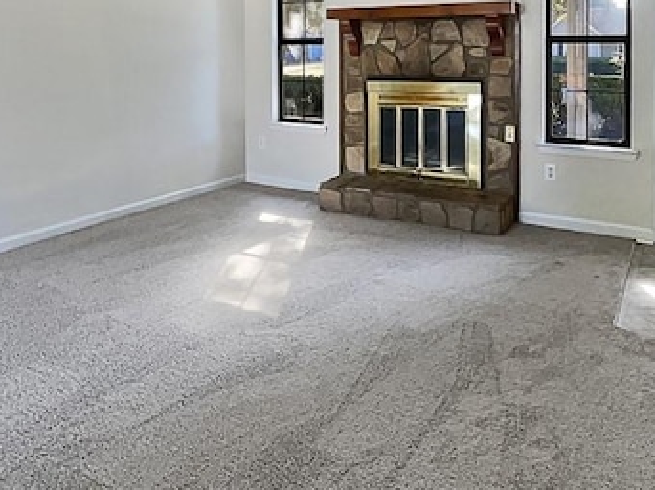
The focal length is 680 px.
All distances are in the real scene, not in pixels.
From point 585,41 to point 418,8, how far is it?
123 centimetres

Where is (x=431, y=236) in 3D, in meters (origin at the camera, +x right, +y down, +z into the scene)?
(0.72, -0.07, 4.68)

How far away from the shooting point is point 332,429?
91.7 inches

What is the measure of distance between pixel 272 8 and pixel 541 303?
398 centimetres

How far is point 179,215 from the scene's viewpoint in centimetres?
536

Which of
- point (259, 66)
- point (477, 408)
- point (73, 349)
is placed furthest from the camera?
point (259, 66)

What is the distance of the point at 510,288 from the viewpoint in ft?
12.0

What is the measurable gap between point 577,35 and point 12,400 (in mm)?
4049

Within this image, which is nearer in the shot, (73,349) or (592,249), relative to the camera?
(73,349)

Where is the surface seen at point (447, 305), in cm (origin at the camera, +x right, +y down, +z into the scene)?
(60, 29, 342)

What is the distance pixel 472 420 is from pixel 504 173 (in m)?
2.98

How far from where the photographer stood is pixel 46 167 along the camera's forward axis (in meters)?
4.70

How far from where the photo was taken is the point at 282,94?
6.31 metres

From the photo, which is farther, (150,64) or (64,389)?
(150,64)

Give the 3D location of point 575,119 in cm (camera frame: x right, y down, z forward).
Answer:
(179, -90, 475)

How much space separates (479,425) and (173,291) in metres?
1.94

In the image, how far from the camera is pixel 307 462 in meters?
2.15

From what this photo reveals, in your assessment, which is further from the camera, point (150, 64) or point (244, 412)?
point (150, 64)

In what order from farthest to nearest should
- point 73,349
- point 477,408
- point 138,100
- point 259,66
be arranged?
point 259,66, point 138,100, point 73,349, point 477,408

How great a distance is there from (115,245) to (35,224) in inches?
23.9

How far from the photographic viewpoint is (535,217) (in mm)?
4973

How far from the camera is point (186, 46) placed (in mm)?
5698

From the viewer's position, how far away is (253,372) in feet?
9.02
